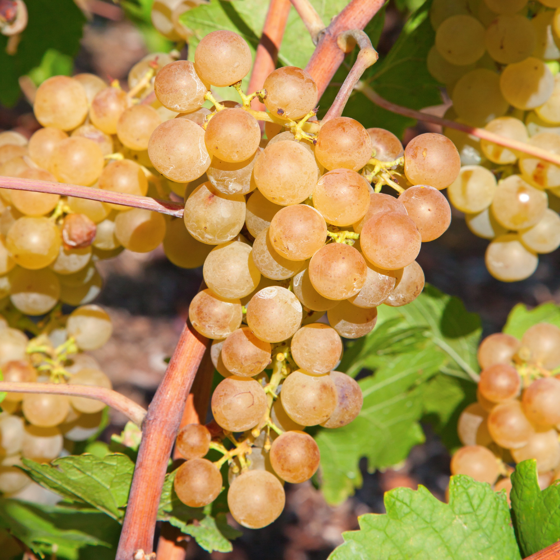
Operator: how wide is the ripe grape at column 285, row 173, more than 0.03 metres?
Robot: nope
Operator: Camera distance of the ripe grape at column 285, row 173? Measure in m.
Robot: about 0.196 metres
